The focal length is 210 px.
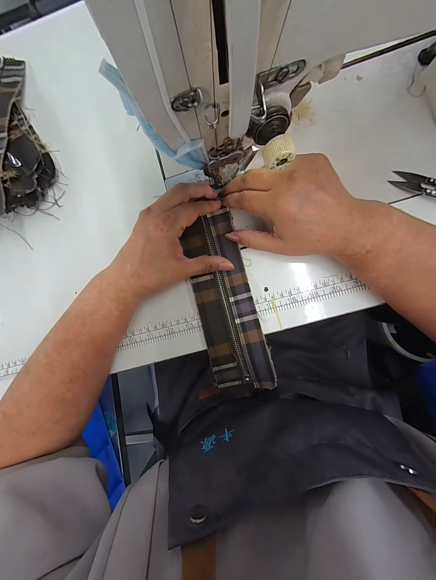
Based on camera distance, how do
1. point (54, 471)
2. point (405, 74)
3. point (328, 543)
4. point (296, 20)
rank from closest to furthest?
point (296, 20) < point (328, 543) < point (54, 471) < point (405, 74)

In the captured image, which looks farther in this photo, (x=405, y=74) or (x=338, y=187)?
(x=405, y=74)

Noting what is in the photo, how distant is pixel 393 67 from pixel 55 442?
1.827 feet

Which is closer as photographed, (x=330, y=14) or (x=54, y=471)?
(x=330, y=14)

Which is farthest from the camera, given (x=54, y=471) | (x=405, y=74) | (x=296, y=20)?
(x=405, y=74)

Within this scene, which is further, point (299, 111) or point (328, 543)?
point (299, 111)

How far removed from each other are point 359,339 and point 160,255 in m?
0.413

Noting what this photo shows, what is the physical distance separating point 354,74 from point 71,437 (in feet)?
1.732

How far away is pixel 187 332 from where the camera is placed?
0.852 ft

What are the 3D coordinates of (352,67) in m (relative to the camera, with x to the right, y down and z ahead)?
(0.162, -0.270, 0.261)

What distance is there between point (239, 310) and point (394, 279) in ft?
0.504

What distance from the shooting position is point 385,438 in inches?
8.10

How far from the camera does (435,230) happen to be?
0.199 meters

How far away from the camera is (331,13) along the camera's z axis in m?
0.094

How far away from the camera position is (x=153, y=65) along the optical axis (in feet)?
0.316

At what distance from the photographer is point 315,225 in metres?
0.205

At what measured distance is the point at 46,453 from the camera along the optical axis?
204mm

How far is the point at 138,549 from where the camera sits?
153 millimetres

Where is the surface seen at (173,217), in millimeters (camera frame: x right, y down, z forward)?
(-44, -73, 212)

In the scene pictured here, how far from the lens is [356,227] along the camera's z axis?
201mm

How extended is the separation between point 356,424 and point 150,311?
257 millimetres

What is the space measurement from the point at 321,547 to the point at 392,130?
0.400 m

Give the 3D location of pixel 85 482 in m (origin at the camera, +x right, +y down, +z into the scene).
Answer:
(-0.124, 0.180, 0.195)
